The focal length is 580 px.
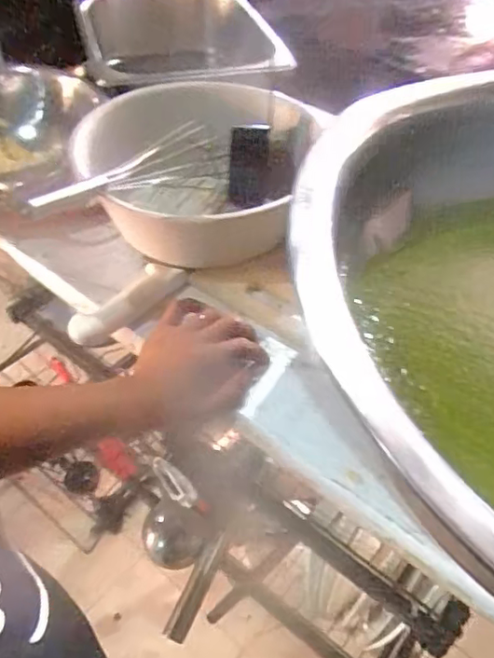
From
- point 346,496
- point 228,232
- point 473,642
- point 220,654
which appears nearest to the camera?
point 346,496

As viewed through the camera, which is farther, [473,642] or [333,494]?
[473,642]

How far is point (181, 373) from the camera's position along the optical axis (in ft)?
1.724

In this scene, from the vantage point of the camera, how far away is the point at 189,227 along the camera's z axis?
705mm

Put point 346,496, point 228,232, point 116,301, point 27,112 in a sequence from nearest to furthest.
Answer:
point 346,496 < point 116,301 < point 228,232 < point 27,112

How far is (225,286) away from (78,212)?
0.205 metres

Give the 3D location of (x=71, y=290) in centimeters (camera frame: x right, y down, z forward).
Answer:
(-19.1, -4.2, 63.2)

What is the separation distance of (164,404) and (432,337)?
0.380 meters

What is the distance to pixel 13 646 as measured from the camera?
0.221 m

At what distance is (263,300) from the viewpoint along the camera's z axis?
62.6 centimetres

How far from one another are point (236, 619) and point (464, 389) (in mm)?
929

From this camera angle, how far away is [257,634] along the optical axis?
1.359 meters

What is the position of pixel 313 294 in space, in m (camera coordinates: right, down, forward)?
(0.040, -0.021, 0.348)

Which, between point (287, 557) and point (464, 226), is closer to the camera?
point (464, 226)

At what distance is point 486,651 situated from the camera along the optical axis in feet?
4.057

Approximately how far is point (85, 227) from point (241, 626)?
1.085 metres

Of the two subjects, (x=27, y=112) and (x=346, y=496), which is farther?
(x=27, y=112)

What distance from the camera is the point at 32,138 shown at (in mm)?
795

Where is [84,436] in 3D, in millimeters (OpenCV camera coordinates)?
(-134, 88, 478)

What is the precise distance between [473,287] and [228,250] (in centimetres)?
28.7

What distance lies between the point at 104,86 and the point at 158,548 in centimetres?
65.8

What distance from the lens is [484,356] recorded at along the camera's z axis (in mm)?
716

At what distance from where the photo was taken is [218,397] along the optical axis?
1.708 feet
